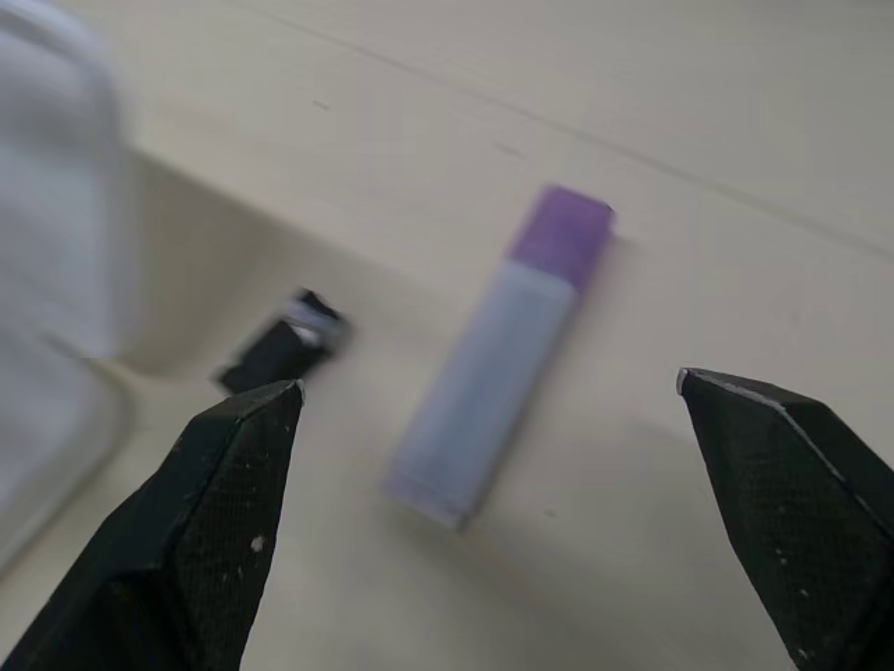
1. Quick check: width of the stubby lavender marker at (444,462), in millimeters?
25 millimetres
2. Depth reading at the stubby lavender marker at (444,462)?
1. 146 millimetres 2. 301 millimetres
1. 146 millimetres
